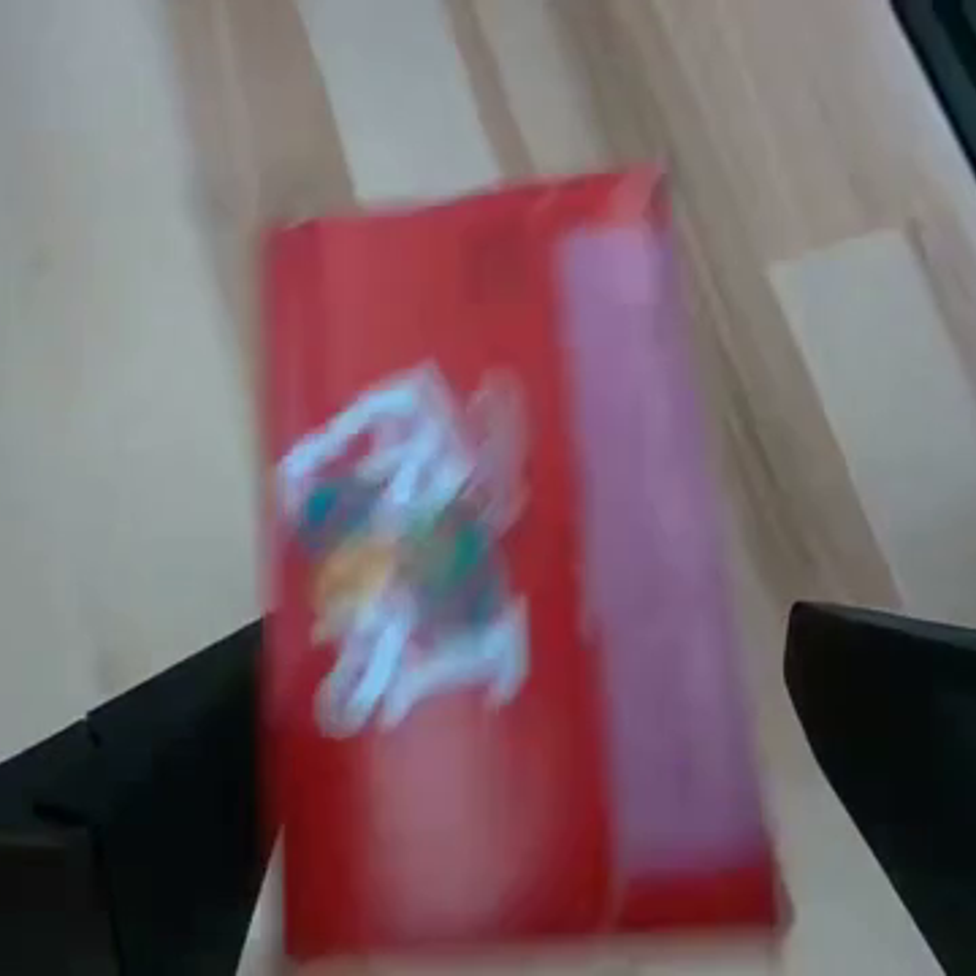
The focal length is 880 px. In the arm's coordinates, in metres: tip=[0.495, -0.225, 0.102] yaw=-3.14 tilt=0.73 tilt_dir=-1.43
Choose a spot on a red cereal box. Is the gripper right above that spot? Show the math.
Red cereal box: pixel (513, 774)
Going straight down, the gripper lands at: (544, 650)
Gap right in the image ≈ -0.002 m
Gap up in the image ≈ -0.016 m
Image right, in the arm's axes = (cos(yaw), sin(yaw)) = (cos(-3.14), sin(-3.14)) = (-1.000, -0.002)
Image up, in the arm's axes = (-sin(yaw), cos(yaw)) = (0.002, -1.000)
Move = gap right × image right + gap up × image up = -0.002 × (-1.000, -0.002) + (-0.016) × (0.002, -1.000) = (0.002, 0.016) m
New position = tip + move = (0.495, -0.225) + (0.002, 0.016) = (0.497, -0.209) m
Distance to move = √(0.002² + 0.016²) = 0.016 m
Lined up (within 0.02 m)? 0.016 < 0.02, so yes
